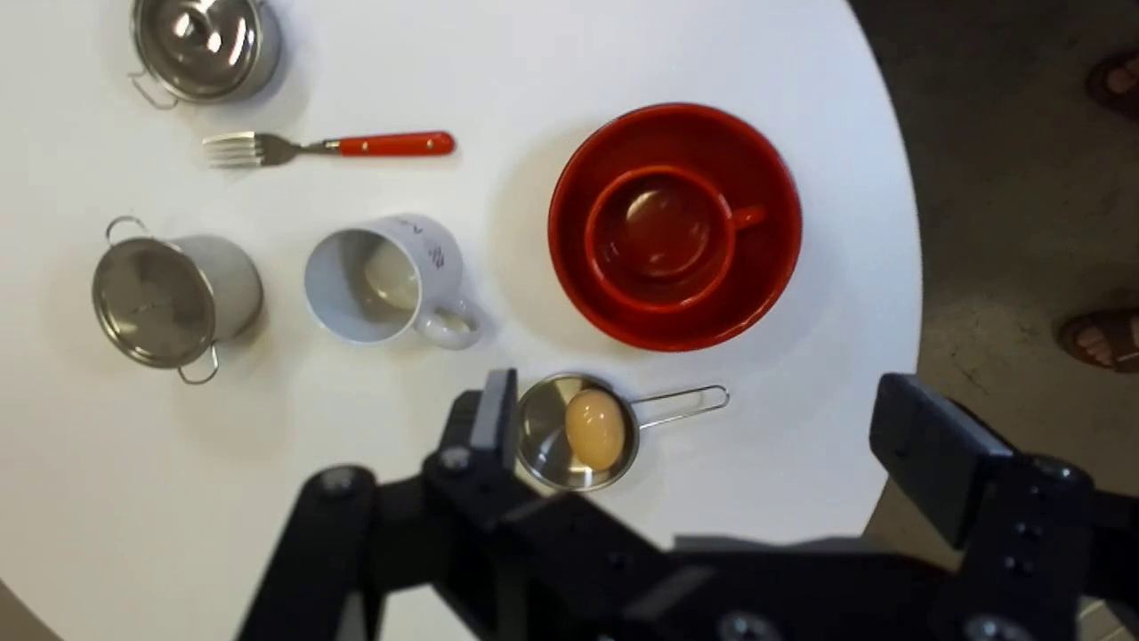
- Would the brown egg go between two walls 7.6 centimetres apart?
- Yes
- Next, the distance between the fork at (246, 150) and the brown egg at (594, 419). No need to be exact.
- 34 centimetres
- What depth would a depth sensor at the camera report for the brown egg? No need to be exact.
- 48 centimetres
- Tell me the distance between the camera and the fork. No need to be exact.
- 51 centimetres
